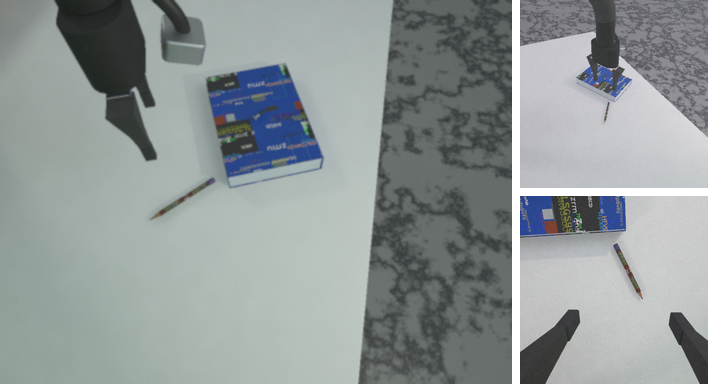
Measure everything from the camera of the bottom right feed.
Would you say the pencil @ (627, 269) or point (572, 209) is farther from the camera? The pencil @ (627, 269).
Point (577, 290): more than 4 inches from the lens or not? Yep.
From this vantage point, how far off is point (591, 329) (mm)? Close to 303 millimeters.
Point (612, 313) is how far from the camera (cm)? It's about 28.8 centimeters away.
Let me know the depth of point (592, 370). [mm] The depth is 339 millimeters.
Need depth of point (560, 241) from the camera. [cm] Close to 25.1 centimeters.
